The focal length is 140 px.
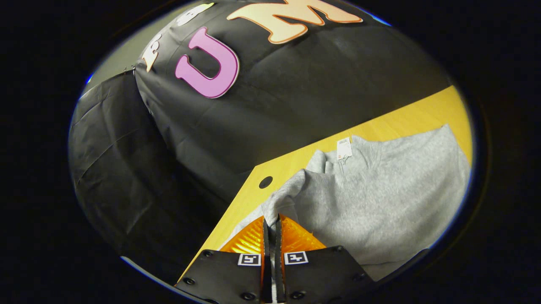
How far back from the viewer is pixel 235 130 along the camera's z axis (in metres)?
0.51

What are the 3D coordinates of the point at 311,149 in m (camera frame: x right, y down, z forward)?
(0.135, -0.024, 0.435)

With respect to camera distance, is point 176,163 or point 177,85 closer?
point 177,85

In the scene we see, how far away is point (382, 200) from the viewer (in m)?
0.14

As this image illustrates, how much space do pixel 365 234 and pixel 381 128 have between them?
1.031 feet

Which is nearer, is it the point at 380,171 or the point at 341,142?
the point at 380,171

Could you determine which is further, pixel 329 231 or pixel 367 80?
pixel 367 80

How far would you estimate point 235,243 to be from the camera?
0.07 meters

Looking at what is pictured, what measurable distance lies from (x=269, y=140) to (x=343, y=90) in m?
0.33

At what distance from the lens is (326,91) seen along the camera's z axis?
326mm

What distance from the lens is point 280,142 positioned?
1.615 feet

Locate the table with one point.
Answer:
[405, 120]

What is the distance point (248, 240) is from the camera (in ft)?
0.26

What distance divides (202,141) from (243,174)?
0.27 m

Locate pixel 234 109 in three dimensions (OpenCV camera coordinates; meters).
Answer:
(-0.128, -0.184, 0.449)

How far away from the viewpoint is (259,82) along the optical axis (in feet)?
1.19

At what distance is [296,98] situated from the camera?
368mm

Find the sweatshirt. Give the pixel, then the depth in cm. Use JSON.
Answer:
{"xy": [380, 190], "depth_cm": 15.5}

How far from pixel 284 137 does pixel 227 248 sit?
43.9cm

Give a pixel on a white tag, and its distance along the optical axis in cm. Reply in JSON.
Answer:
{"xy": [344, 148], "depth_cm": 30.9}
